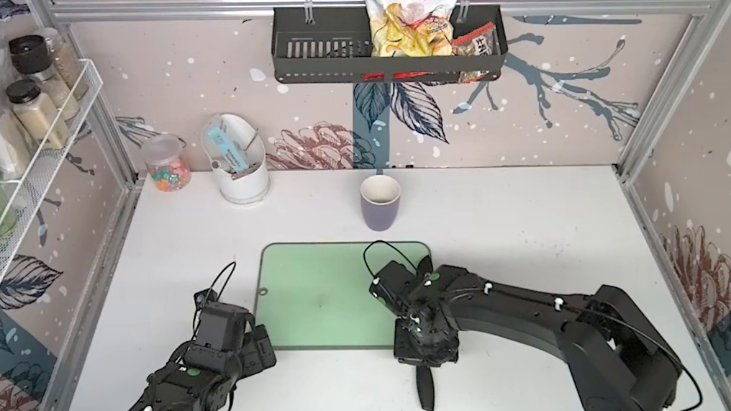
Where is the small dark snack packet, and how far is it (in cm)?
(485, 41), 87.6 cm
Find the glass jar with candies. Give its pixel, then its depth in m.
(168, 159), 1.148 m
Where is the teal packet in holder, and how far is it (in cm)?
(234, 155), 106.1 cm
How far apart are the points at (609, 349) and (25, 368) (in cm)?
91.2
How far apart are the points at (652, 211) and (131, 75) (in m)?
1.172
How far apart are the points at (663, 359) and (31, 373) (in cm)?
96.3
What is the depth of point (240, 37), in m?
1.028
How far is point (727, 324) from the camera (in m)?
0.954
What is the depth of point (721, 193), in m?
0.937
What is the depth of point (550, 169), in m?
1.263
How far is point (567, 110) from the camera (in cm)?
117.9
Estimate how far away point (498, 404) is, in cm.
87.4
